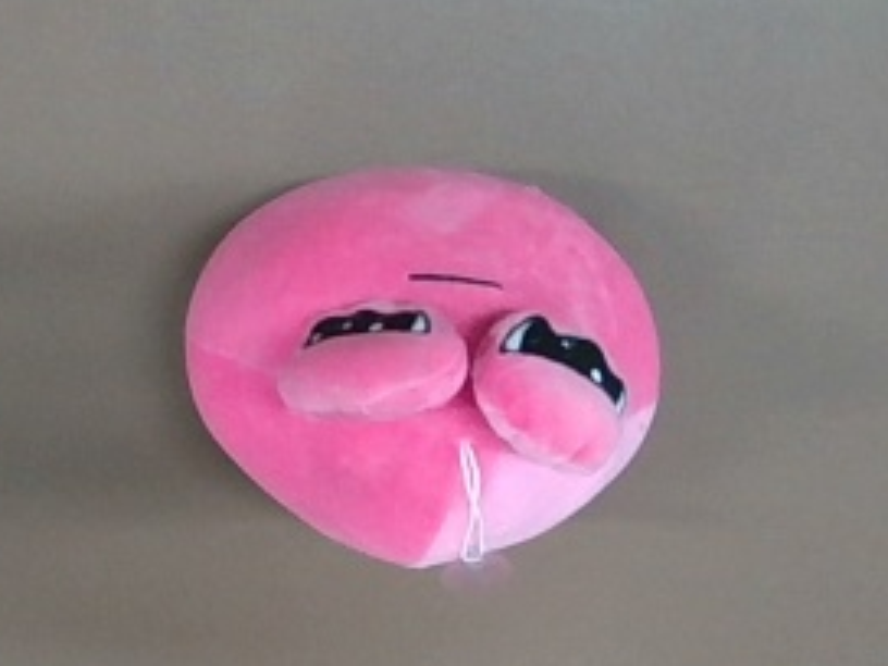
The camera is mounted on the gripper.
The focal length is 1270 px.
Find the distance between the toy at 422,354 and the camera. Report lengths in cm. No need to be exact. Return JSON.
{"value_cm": 40}
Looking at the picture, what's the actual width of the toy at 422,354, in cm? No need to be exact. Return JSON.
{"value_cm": 17}
